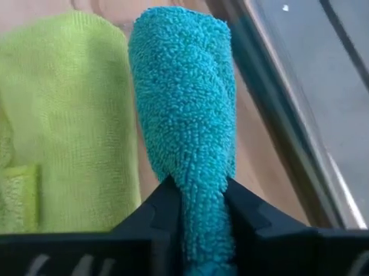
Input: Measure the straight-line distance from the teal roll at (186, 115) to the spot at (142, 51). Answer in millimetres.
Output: 37 millimetres
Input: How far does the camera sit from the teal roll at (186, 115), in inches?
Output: Its depth is about 3 inches.
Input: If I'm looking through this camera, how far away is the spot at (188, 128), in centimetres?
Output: Its depth is about 9 centimetres.
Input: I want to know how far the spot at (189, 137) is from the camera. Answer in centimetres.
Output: 8 centimetres.
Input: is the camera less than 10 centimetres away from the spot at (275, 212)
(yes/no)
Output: yes
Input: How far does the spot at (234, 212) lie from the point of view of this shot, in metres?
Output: It's roughly 0.07 metres from the lens.
